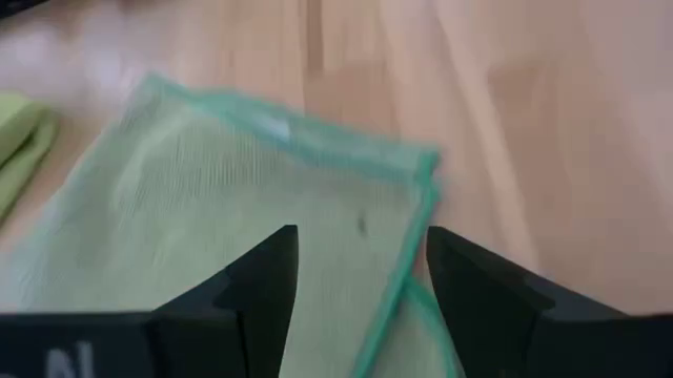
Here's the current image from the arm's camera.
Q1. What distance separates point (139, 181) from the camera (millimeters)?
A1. 218 mm.

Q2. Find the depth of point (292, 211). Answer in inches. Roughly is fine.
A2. 7 in from the camera.

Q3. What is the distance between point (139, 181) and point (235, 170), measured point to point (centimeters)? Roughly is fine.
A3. About 7 cm, straight-line.

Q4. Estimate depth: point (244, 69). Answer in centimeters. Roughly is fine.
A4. 22 cm from the camera.

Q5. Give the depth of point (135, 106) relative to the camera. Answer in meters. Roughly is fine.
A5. Roughly 0.24 m.

